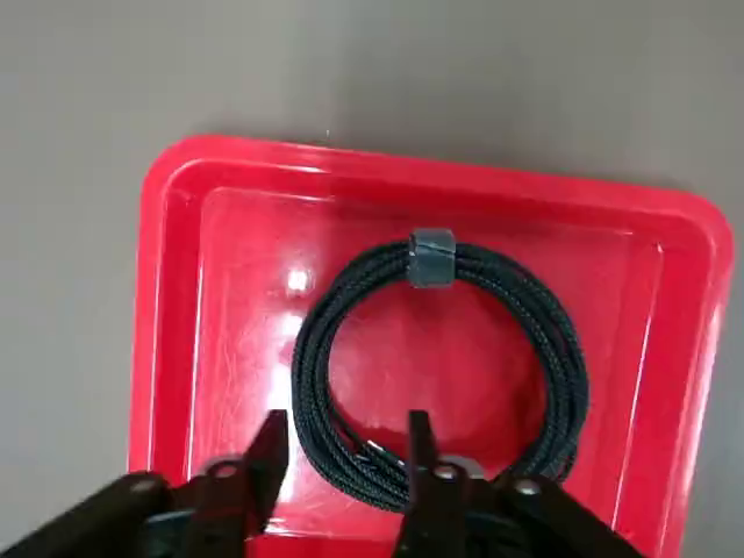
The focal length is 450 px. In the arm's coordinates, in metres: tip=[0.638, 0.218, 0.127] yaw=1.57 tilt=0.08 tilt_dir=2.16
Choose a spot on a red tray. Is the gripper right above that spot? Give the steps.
Red tray: at (251, 223)
Where the gripper would land: (350, 350)
Error right in the image ≈ -0.058 m
Error up in the image ≈ 0.078 m
Image right, in the arm's axes = (cos(yaw), sin(yaw)) = (cos(1.57), sin(1.57)) = (0.001, 1.000)
Image up, in the arm's axes = (-sin(yaw), cos(yaw)) = (-1.000, 0.001)
Move = error right * image right + error up * image up = -0.058 * (0.001, 1.000) + 0.078 * (-1.000, 0.001) = (-0.078, -0.058) m
Goal = tip + move = (0.638, 0.218) + (-0.078, -0.058) = (0.560, 0.160) m
Distance to move = sqrt((-0.078)^2 + (-0.058)^2) = 0.097 m
Lined up (within 0.02 m)? 0.097 >= 0.02, so no
